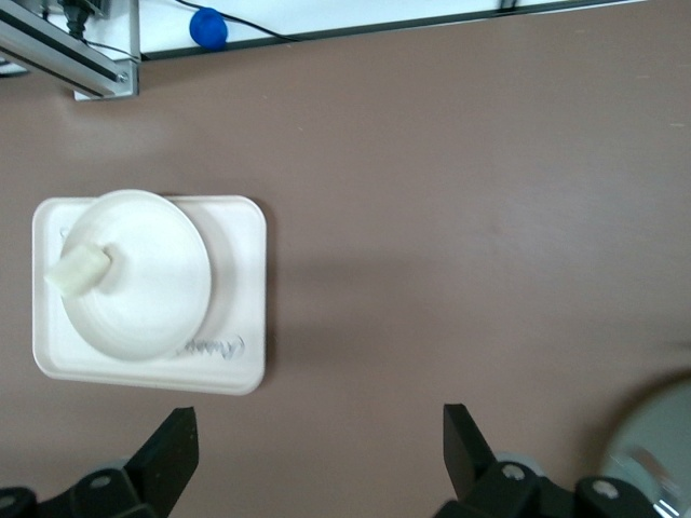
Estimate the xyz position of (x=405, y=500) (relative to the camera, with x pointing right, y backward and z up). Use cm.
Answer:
(6.2, -44.6, -25.8)

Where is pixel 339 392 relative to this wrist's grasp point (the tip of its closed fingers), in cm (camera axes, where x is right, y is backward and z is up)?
(0.1, -29.3, -8.4)

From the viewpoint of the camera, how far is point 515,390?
1.383 ft

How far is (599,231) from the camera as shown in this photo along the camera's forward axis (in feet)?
1.322

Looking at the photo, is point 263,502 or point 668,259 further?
point 263,502

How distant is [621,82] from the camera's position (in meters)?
0.396

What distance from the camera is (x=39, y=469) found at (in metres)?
0.532

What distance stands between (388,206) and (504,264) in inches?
5.22

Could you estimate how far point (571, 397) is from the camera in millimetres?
411

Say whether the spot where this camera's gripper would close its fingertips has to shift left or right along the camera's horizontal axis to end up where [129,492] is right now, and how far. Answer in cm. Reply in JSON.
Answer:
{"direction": "left", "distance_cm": 4.2}

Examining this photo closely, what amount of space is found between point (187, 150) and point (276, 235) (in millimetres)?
149

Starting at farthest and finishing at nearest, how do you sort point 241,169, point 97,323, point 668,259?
point 97,323
point 241,169
point 668,259

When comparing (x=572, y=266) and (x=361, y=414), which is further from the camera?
(x=361, y=414)

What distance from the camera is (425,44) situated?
0.430 m

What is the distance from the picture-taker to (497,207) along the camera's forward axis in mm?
421

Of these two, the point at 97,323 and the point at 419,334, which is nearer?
the point at 419,334

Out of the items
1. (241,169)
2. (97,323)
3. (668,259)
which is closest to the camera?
(668,259)

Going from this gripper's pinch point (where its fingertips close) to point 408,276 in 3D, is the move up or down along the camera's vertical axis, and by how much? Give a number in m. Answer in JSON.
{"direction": "up", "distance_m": 0.043}

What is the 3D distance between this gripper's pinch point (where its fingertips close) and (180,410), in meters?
0.052

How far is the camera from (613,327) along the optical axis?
403 millimetres

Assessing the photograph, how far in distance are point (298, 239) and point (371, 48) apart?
218 mm

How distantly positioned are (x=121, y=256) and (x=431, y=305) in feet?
1.210

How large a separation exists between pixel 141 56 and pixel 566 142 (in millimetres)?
489

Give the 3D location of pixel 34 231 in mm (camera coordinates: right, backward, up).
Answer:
(-391, -515, 36)

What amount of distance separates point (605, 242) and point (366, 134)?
0.261 m

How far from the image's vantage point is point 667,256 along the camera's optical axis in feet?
1.287

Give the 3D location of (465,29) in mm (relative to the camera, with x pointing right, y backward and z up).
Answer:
(120, -422, 236)
